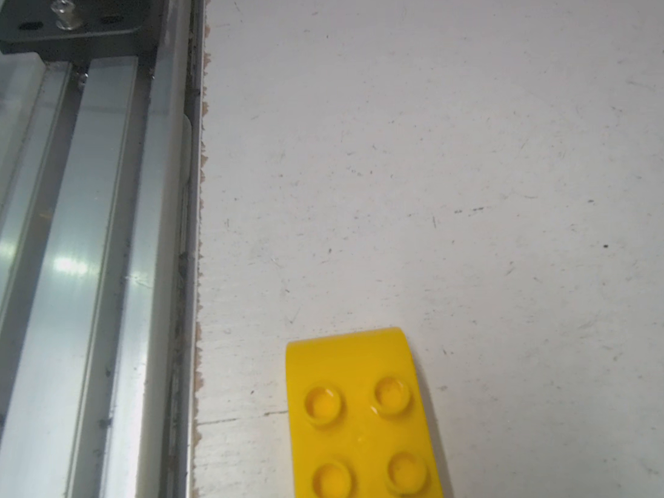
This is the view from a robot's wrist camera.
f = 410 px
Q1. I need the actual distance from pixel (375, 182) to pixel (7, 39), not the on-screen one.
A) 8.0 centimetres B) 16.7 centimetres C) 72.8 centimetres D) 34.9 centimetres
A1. B

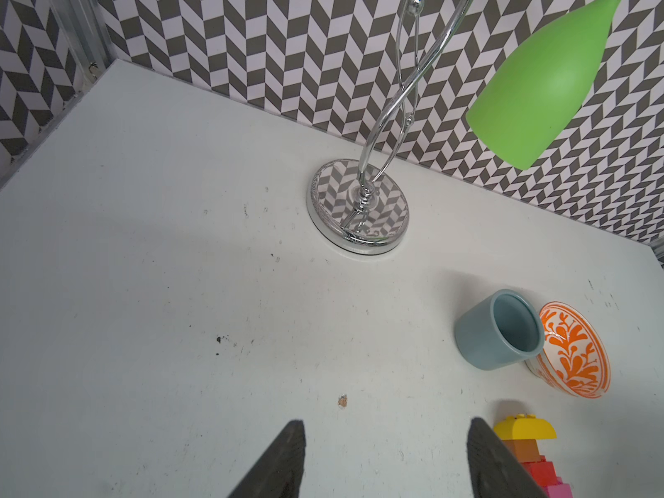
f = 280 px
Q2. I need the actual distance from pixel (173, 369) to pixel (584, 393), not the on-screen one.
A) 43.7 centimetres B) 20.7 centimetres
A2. A

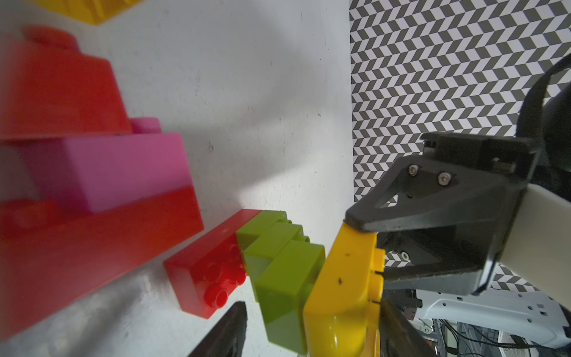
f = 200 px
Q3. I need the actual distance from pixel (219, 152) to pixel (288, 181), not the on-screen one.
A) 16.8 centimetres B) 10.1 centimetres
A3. B

